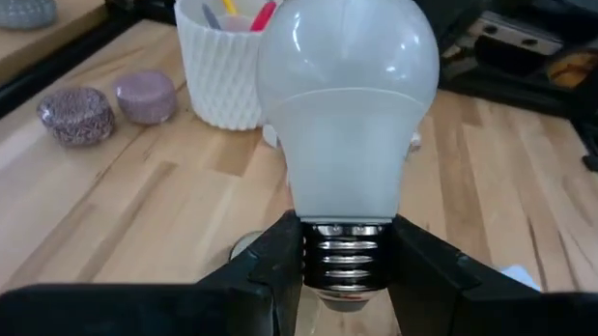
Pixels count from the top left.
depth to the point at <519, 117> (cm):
48.0
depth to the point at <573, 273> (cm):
30.3
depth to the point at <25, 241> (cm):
25.6
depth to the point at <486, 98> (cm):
49.9
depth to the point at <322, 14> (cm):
7.9
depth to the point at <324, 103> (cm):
8.1
